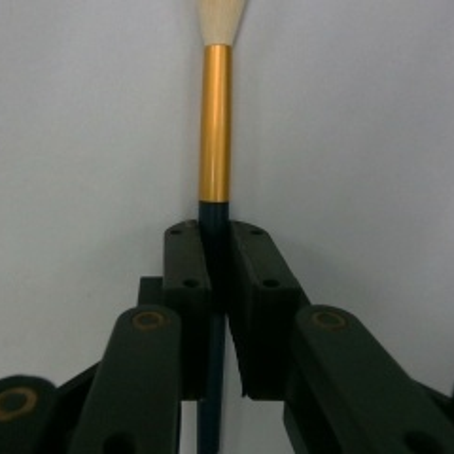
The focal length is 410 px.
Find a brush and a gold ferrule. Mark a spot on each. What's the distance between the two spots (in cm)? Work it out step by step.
Brush: pixel (214, 118), depth ≈ 10.1 cm
Gold ferrule: pixel (214, 142), depth ≈ 10.3 cm
Difference in the image plane ≈ 0.6 cm
Depth difference = 10.3 − 10.1 = 0.2 cm
Distance = √(difference in the image plane² + depth difference²) = √(0.6² + 0.2²) = 0.6 cm
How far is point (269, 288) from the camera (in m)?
0.071
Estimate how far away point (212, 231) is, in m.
0.098
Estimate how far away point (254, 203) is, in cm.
10.6
